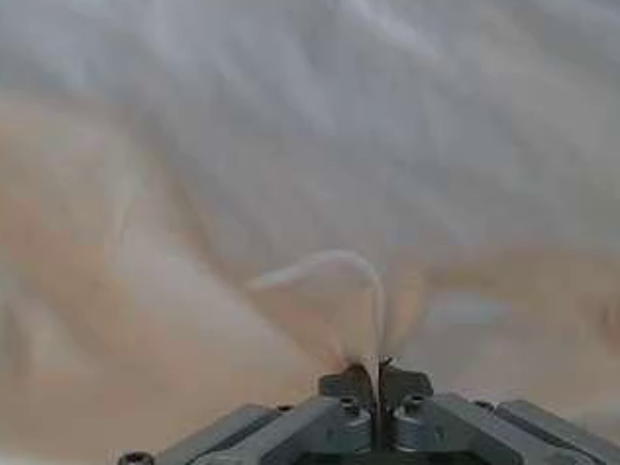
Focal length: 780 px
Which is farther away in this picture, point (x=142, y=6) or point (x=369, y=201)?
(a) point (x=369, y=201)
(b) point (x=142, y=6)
(b)
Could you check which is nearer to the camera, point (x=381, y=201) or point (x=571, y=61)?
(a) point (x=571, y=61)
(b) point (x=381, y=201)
(b)
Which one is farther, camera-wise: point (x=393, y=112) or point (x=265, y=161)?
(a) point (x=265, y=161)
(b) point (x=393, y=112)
(b)
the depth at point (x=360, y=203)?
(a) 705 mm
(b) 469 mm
(b)
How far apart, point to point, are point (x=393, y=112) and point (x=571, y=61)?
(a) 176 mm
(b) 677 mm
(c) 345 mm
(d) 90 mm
(c)
